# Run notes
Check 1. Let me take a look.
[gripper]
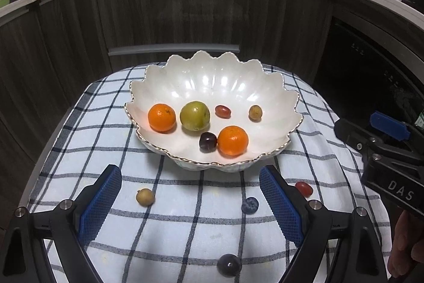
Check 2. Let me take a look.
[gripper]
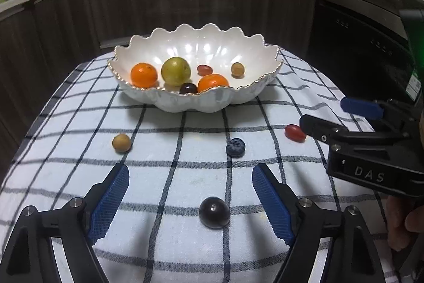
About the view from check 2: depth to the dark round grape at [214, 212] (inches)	5.2
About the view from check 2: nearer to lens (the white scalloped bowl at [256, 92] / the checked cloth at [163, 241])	checked cloth
